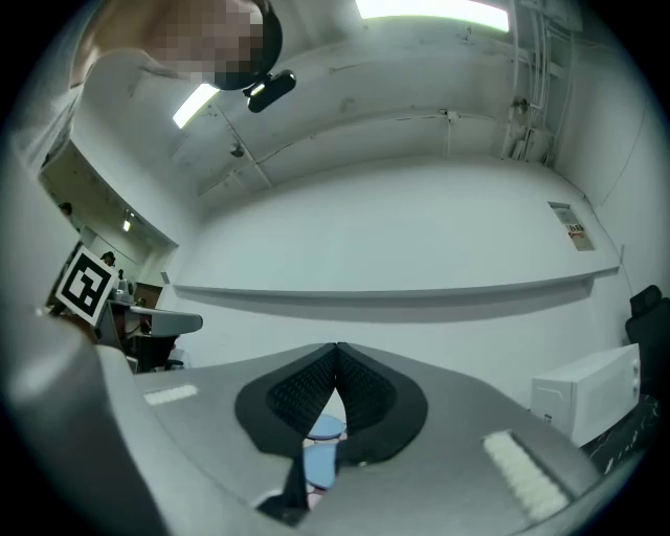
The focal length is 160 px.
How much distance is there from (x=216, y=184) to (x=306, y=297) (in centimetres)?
263.5

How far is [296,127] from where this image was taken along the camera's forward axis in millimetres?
1487

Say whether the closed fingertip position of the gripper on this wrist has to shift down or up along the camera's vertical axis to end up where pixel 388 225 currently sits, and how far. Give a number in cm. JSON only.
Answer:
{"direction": "up", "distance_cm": 33.9}

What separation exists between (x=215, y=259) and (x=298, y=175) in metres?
1.534

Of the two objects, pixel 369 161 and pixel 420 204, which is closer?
pixel 420 204

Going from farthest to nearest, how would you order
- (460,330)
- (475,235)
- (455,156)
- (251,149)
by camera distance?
1. (251,149)
2. (455,156)
3. (475,235)
4. (460,330)

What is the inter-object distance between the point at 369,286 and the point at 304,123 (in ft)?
6.383

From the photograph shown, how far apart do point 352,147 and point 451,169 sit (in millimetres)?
1100

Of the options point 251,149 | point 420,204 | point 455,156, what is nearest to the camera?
point 420,204

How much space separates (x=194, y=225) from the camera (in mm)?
2294

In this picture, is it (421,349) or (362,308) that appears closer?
(421,349)

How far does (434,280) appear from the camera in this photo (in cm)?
78.5

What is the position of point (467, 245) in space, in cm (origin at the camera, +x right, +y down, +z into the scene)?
(80.9, -12.5, 81.5)

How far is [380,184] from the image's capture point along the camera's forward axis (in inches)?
53.72

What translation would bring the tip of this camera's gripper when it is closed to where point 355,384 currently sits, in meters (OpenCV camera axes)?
(0.018, 0.020, -0.024)

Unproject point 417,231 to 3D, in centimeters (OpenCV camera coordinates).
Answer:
(53.7, -22.6, 98.2)

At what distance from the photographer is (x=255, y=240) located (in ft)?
4.939

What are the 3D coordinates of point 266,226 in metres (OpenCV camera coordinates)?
(-0.757, -0.416, 1.576)

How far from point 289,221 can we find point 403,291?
1205 millimetres

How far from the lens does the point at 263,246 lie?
55.44 inches

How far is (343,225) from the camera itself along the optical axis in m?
1.211

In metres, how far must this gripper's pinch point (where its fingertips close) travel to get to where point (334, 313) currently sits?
0.970

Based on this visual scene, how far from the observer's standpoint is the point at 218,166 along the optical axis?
6.408ft

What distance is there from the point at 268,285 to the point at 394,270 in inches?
35.08

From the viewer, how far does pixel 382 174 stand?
1.450 metres

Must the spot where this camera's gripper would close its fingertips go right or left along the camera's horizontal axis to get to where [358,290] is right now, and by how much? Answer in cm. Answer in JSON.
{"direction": "right", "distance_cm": 12.9}

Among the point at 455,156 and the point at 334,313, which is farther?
the point at 455,156
